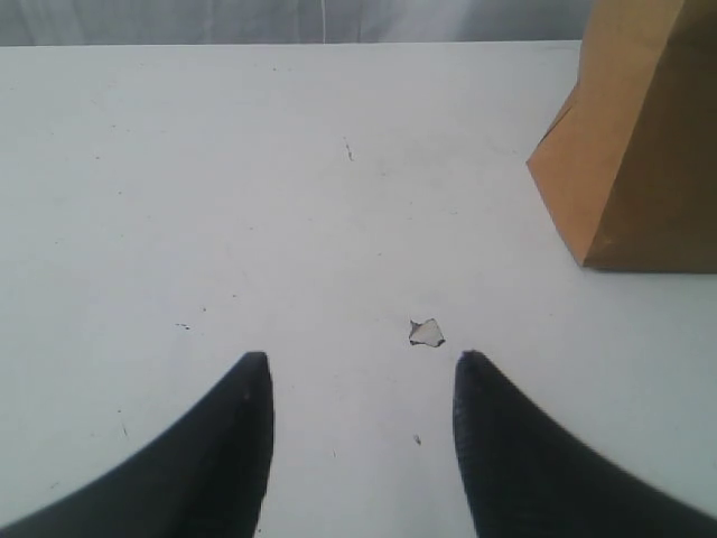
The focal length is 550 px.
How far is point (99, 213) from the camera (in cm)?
42.6
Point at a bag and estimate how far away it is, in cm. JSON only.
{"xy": [643, 147], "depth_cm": 34.1}
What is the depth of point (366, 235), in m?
0.417
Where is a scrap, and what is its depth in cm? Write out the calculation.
Pixel: (426, 332)
Opposite edges: (410, 332), (441, 332)
Span in the image = 441 - 410 = 31 px
Actual span ≈ 2.0 cm
Distance from the camera = focal length × actual span / span in the image = 550 × 2.0 / 31 = 35.5 cm
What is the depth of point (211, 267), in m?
0.382
